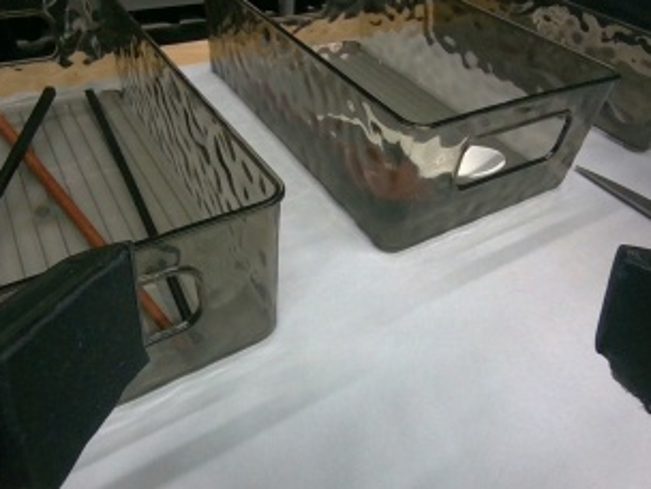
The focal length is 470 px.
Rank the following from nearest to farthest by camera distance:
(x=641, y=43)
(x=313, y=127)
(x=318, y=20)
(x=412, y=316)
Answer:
1. (x=412, y=316)
2. (x=313, y=127)
3. (x=641, y=43)
4. (x=318, y=20)

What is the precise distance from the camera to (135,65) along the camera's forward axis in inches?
11.21

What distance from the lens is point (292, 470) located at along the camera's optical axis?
0.165m

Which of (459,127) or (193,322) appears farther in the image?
(459,127)

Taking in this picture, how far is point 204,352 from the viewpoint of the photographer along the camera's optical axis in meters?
0.184

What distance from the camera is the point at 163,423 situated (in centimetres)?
17.4

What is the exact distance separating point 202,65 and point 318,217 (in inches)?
8.52

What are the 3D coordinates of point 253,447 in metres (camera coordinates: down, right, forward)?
(0.074, -0.026, 0.170)

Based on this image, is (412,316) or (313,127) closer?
(412,316)

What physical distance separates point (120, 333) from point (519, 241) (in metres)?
0.239

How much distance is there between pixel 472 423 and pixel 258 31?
25.2cm

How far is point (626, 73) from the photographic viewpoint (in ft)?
1.098

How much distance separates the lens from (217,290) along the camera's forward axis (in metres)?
0.165

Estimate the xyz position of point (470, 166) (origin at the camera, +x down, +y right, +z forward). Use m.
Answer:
(-0.046, 0.086, 0.276)

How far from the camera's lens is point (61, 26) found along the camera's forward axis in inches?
12.14

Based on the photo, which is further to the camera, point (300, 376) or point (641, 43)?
point (641, 43)

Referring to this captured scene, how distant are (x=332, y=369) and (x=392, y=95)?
0.260m

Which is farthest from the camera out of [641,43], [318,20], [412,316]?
[318,20]

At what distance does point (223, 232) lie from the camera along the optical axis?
148 millimetres

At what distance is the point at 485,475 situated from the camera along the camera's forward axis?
17.0cm

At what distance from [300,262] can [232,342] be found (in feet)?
0.208

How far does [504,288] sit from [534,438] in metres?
0.078

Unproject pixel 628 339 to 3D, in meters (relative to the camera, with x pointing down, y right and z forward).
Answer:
(0.016, 0.050, 0.077)
